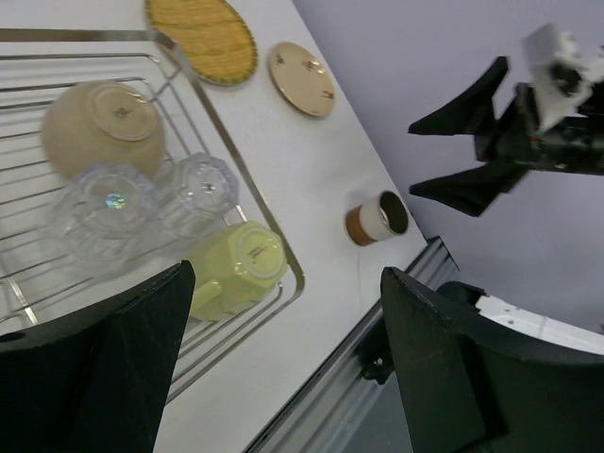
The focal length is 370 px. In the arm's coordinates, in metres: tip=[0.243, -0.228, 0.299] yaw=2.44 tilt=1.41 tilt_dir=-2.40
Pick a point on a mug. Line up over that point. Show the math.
Mug: at (240, 264)
Spot straight below the gripper: (107, 353)
Offset right in the picture ≈ 0.057 m
Offset up in the picture ≈ 0.064 m
Picture right, in the arm's axes = (cos(yaw), sin(yaw)) = (cos(2.44), sin(2.44)) = (-0.764, 0.645)
Picture up, in the arm's axes = (-sin(yaw), cos(yaw)) = (-0.645, -0.764)
Move = offset right · picture right + offset up · picture up = 0.057 · (-0.764, 0.645) + 0.064 · (-0.645, -0.764) = (-0.085, -0.012) m
New position = tip + move = (0.243, -0.228) + (-0.085, -0.012) = (0.158, -0.240) m
Distance to move = √((-0.085)² + (-0.012)²) = 0.086 m
Lined up before the move (within 0.02 m)? 0.086 ≥ 0.02, so no
